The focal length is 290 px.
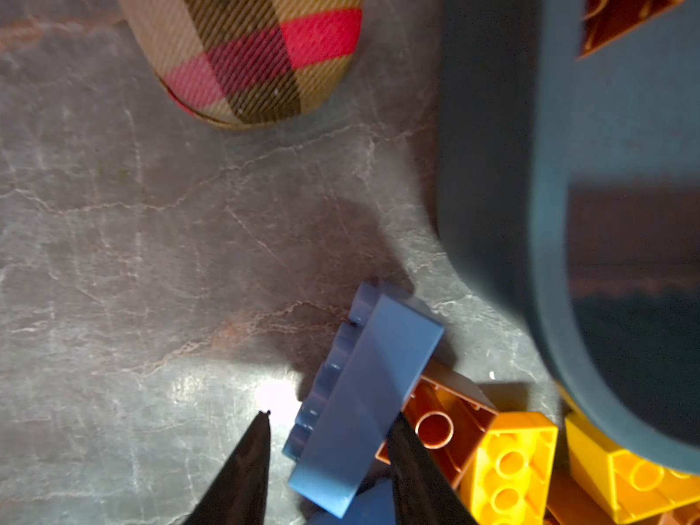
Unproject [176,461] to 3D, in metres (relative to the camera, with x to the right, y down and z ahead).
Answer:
(-0.071, 0.076, 0.116)

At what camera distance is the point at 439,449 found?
105 mm

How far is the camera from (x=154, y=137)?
3.71 inches

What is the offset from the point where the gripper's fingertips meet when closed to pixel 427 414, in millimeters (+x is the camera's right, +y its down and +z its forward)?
(32, -5, 2)

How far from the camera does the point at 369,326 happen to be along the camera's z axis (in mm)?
82

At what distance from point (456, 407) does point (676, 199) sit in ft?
0.36

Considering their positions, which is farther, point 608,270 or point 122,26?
point 608,270

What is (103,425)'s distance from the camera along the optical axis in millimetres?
109

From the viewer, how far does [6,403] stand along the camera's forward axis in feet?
0.34

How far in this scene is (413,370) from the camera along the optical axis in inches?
3.31

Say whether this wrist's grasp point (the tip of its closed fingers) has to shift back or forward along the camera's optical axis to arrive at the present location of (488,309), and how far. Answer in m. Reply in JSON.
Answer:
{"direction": "forward", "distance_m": 0.028}

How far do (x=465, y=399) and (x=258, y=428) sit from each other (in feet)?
0.21

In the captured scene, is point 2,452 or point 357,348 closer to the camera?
point 357,348

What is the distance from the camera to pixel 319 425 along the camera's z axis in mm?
86

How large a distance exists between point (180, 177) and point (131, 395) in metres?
0.08

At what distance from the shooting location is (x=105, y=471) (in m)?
0.11

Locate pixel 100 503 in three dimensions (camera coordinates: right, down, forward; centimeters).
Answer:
(-10.3, 9.3, 11.5)

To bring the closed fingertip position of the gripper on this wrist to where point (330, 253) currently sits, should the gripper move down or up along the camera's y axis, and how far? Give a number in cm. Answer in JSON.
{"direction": "up", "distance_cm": 5.3}

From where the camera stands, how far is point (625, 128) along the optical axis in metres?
0.11

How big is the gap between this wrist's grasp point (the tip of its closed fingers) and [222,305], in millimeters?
55

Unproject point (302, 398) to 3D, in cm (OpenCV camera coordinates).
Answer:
(-2.0, 5.1, 11.8)

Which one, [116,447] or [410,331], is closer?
[410,331]

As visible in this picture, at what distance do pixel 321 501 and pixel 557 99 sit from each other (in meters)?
0.11

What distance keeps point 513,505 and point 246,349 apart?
124 mm
